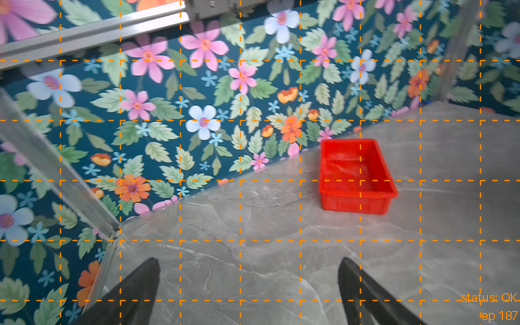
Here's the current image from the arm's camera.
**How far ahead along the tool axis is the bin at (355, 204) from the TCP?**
23.0 centimetres

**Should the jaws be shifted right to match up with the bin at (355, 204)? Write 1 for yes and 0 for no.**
1

